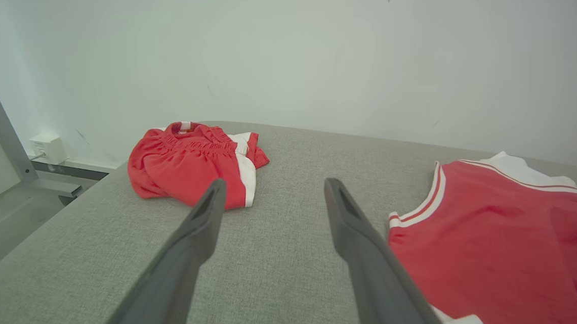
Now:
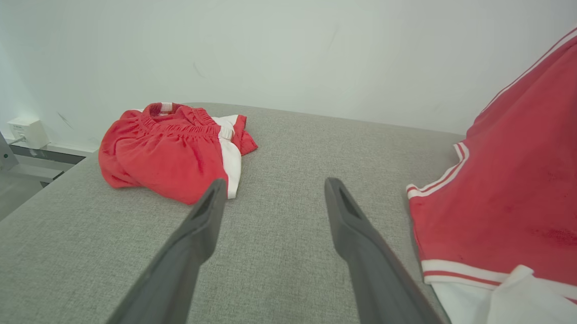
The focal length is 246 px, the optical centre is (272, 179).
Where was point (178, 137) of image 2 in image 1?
[200, 153]
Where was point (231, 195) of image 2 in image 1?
[248, 204]
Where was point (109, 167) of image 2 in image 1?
[139, 179]
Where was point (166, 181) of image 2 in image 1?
[191, 191]
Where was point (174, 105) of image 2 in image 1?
[192, 124]
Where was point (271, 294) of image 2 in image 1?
[286, 289]
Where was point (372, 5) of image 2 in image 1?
[371, 31]
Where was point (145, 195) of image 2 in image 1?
[170, 205]
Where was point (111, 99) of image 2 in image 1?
[129, 118]
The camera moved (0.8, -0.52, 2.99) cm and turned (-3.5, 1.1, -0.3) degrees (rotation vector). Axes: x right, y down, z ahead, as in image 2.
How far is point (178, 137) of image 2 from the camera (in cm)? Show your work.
In image 1: (200, 153)
Lens distortion: small
Without the rotation = (200, 153) rotated by (3.5, -1.1, 0.3) degrees = (194, 137)
Shift in x = 194 - 178 = 16 px
Pixels from centre = 194 - 272 = -78 px
Depth = (focal length * move right - pixels from centre * move ahead) / shift = (246 * 0.8 - (-78) * 2.99) / 16 = (196.8 - (-233.22)) / 16 = 430.02 / 16 = 26.9 cm
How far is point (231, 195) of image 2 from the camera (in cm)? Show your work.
In image 1: (248, 204)
Lens distortion: small
Without the rotation = (248, 204) rotated by (3.5, -1.1, 0.3) degrees = (243, 189)
Shift in x = 243 - 231 = 12 px
Pixels from centre = 243 - 272 = -29 px
Depth = (focal length * move right - pixels from centre * move ahead) / shift = (246 * 0.8 - (-29) * 2.99) / 12 = (196.8 - (-86.71)) / 12 = 283.51 / 12 = 23.6 cm
